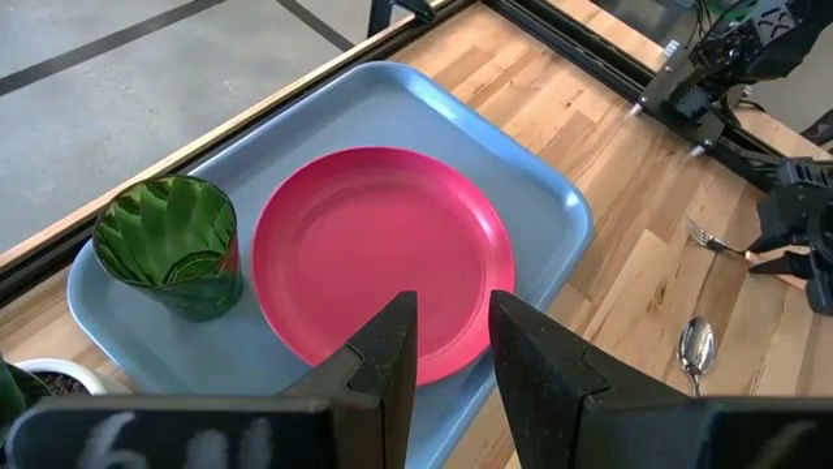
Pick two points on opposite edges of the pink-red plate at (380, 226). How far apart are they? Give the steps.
Physical size ≈ 24.9 cm
Edges: (253, 238), (513, 285)
Size in the image = √((513 - 253)² + (285 - 238)²) = 264 px
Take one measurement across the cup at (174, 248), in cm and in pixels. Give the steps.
Physical size ≈ 8.9 cm
Edges: (146, 295), (213, 185)
Size in the image = √((213 - 146)² + (295 - 185)²) = 129 px
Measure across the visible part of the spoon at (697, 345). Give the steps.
Physical size ≈ 6.7 cm
Edges: (690, 378), (703, 318)
Size in the image = √((703 - 690)² + (378 - 318)²) = 61 px
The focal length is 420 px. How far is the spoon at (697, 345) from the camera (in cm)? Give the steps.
Depth = focal length · physical size / size in the image = 420 · 6.7 / 61 = 46.1 cm
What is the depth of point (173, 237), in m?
0.341
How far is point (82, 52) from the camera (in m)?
1.537
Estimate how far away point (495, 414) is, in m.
0.386
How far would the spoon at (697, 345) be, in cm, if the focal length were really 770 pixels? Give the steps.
Depth = focal length · physical size / size in the image = 770 · 6.7 / 61 = 84.6 cm
